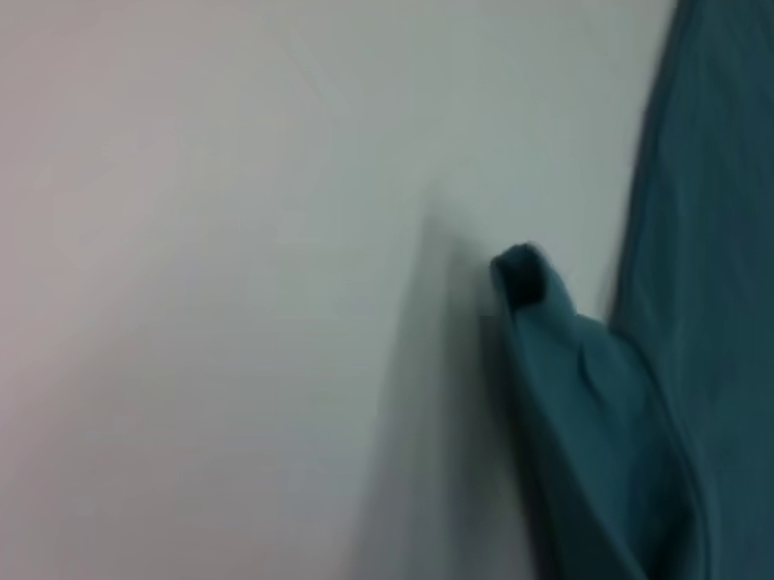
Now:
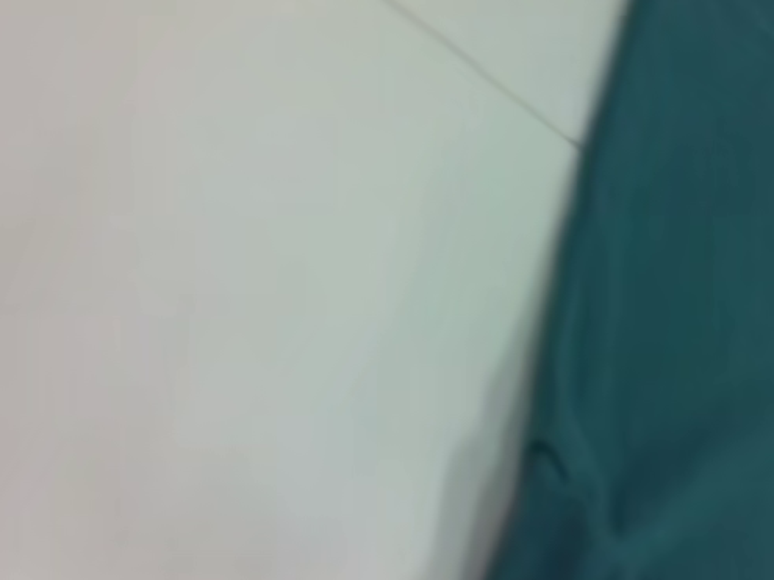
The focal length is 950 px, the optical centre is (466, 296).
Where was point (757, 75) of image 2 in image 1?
[756, 112]
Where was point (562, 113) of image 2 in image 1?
[634, 85]
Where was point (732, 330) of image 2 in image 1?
[745, 308]
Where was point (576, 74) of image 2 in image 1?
[643, 58]
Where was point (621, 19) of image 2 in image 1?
[670, 28]
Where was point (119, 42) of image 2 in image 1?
out of view
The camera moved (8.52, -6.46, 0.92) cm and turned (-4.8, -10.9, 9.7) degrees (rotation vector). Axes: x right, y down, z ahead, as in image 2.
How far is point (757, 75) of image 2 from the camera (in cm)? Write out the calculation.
Same point in image 1: (756, 112)
Lens distortion: small
Without the rotation = (756, 112) rotated by (4.8, 10.9, -9.7) degrees = (930, -58)
Parallax in x = 930 - 757 = 173 px
Pixels from centre = 930 - 466 = 464 px
Depth = (focal length × move right - pixels from centre × move ahead) / parallax = (950 × 8.52 - 464 × 0.92) / 173 = (8094 - 426.88) / 173 = 7667.12 / 173 = 44.3 cm
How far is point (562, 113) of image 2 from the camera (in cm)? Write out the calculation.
Same point in image 1: (634, 85)
Lens distortion: small
Without the rotation = (634, 85) rotated by (4.8, 10.9, -9.7) degrees = (786, -57)
Parallax in x = 786 - 562 = 224 px
Pixels from centre = 786 - 466 = 320 px
Depth = (focal length × move right - pixels from centre × move ahead) / parallax = (950 × 8.52 - 320 × 0.92) / 224 = (8094 - 294.4) / 224 = 7799.6 / 224 = 34.8 cm
